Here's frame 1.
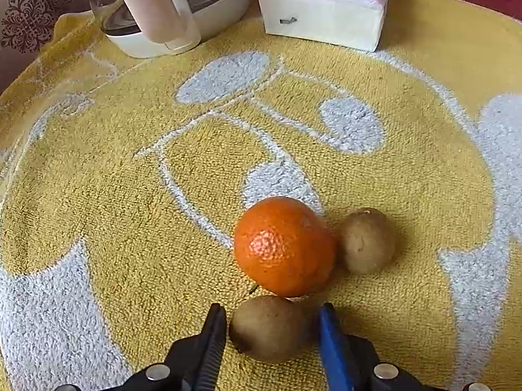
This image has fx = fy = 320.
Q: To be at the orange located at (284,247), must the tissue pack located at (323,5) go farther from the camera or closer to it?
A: closer
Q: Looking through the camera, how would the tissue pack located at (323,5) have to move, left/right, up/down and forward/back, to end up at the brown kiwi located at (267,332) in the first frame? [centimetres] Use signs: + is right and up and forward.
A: -4, -19, -7
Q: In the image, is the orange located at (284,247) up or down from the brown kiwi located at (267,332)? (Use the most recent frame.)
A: up
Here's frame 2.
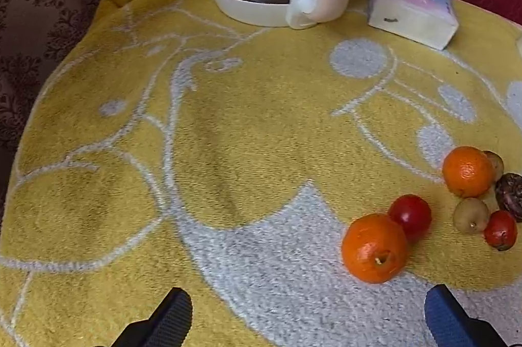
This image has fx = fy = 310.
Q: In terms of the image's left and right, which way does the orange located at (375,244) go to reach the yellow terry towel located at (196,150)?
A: left
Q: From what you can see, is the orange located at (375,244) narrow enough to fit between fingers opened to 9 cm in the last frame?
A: Yes.
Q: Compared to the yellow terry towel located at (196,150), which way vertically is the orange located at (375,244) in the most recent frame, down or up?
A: down
